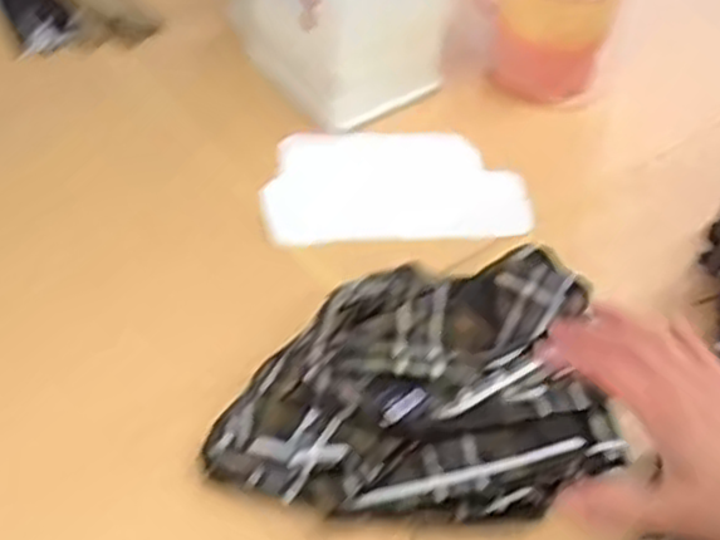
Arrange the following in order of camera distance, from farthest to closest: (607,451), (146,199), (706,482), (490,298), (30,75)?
(30,75) > (146,199) > (490,298) > (607,451) > (706,482)

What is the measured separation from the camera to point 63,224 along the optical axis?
80.2 centimetres

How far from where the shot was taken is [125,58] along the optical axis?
3.048 ft

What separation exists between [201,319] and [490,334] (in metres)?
0.241

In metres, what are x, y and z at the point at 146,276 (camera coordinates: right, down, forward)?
(-0.181, 0.006, 0.765)

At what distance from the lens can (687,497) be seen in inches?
16.40

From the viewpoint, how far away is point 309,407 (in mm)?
607

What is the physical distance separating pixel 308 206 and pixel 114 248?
0.563 feet

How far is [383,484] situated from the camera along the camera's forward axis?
58.5 cm

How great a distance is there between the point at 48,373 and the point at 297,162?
28.2 centimetres

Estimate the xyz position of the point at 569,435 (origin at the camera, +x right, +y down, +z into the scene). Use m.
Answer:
(0.144, 0.114, 0.606)

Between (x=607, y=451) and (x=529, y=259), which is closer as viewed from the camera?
(x=607, y=451)

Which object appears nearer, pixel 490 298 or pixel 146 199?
pixel 490 298

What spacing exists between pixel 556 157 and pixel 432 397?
33.0 centimetres

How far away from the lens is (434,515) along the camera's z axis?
579 mm

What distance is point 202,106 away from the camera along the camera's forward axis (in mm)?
881

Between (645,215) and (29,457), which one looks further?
(645,215)

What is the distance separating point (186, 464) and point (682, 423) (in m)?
0.348

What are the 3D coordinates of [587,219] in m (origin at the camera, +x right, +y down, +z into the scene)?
(0.219, -0.049, 0.846)

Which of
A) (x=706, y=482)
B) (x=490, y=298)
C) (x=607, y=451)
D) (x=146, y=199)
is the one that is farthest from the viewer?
(x=146, y=199)

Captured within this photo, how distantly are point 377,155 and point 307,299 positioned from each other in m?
0.168

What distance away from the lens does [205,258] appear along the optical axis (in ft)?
2.542

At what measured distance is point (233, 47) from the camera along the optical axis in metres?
0.937
